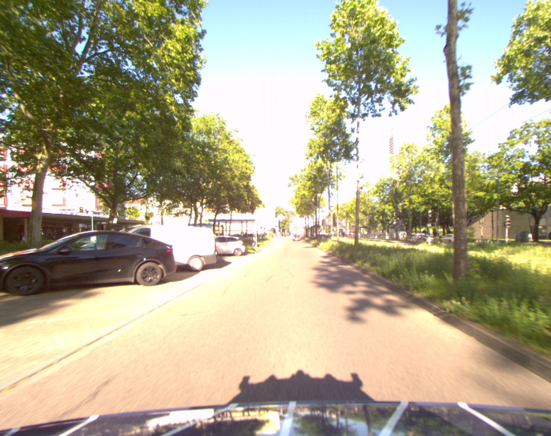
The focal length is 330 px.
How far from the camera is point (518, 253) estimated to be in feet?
58.4

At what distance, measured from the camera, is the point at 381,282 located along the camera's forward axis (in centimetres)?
955

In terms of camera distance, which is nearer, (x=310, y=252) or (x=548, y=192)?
(x=310, y=252)

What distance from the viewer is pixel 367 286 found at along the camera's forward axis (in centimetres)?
991

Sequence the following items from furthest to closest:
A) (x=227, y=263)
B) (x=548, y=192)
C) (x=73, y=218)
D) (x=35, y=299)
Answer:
1. (x=73, y=218)
2. (x=548, y=192)
3. (x=227, y=263)
4. (x=35, y=299)

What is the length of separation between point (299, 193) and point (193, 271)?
44442mm

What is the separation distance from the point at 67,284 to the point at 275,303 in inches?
215

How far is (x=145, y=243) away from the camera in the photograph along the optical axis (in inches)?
397

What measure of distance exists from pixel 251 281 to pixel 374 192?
49.2 m

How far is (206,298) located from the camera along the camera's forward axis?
881 centimetres

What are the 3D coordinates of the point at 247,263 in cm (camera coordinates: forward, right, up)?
(1878, -151, -262)

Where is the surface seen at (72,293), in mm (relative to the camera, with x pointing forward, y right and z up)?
(9265, -5513, -2080)

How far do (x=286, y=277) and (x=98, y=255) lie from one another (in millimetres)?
6348

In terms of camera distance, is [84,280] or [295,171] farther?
[295,171]

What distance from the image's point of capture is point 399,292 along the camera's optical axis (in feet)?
26.3

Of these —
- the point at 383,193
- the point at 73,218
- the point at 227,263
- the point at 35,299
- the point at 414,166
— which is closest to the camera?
the point at 35,299

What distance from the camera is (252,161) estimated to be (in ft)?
170

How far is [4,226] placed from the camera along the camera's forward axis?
131 ft

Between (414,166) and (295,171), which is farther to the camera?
(295,171)

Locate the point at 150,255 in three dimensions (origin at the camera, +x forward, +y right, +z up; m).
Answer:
(9.98, -3.67, -1.14)

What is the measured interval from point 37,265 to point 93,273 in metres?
1.22

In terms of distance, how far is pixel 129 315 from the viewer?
7.11 m

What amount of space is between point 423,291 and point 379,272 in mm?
4071
